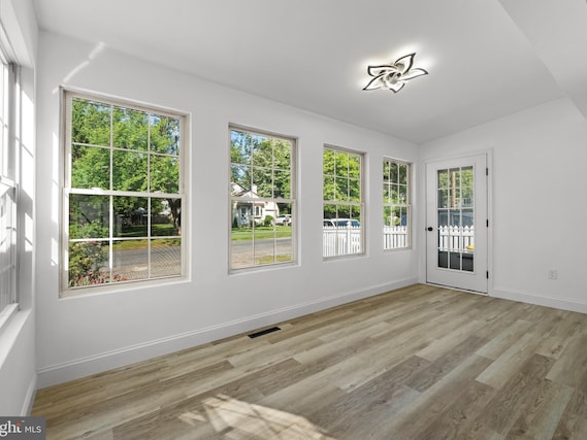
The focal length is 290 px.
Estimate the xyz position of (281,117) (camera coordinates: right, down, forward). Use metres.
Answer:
(-0.14, -1.23, 3.51)

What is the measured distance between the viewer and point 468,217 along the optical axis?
470 cm

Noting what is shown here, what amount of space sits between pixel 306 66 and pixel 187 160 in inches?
58.7

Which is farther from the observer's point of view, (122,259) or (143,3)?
(122,259)

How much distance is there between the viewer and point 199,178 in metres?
2.88

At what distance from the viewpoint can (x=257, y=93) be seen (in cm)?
324

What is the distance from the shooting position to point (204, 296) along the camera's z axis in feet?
9.60

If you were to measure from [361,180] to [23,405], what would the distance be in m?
4.21

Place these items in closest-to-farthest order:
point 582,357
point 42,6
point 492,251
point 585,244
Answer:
point 42,6 < point 582,357 < point 585,244 < point 492,251

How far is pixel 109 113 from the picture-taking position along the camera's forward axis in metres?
2.55

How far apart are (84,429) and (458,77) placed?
4.45m

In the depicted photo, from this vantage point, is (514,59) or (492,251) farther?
(492,251)

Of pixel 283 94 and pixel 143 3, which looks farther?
pixel 283 94

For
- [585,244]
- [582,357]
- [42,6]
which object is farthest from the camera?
[585,244]

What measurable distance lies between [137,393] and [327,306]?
2408 mm

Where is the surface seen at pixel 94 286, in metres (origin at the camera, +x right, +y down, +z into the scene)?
(-1.65, 0.56, 2.48)

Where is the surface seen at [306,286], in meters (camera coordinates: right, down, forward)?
(0.18, 0.87, 3.75)

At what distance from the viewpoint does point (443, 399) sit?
77.5 inches

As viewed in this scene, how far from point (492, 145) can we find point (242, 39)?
4.10 metres

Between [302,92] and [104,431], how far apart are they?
3339 mm

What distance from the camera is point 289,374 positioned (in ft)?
7.59

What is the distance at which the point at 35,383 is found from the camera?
2.14 meters

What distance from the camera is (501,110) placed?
13.5 feet
